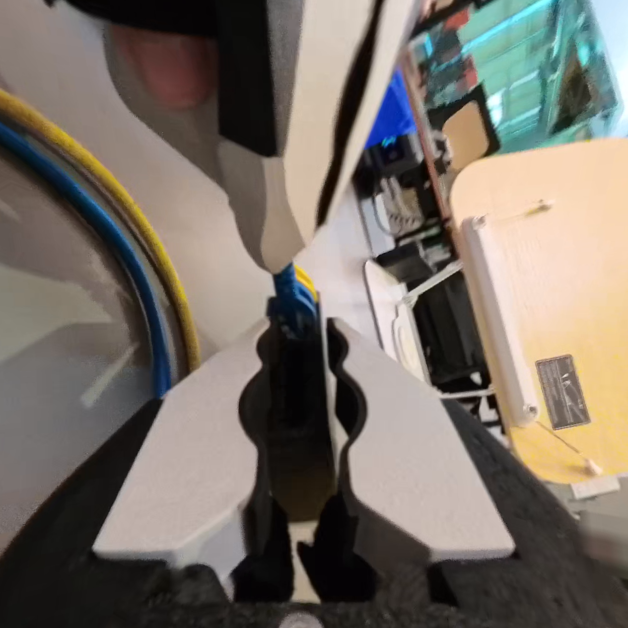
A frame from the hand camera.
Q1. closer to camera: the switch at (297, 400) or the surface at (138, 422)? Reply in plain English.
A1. Comparing the switch at (297, 400) and the surface at (138, 422), the smaller distance from the camera belongs to the surface at (138, 422).

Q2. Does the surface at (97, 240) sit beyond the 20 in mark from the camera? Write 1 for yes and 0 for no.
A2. 0

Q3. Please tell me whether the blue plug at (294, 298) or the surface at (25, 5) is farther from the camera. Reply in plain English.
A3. Of the pair the blue plug at (294, 298) and the surface at (25, 5), the one farther out is the surface at (25, 5).

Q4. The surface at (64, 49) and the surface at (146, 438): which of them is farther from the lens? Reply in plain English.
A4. Of the two, the surface at (64, 49) and the surface at (146, 438), the farther is the surface at (64, 49).

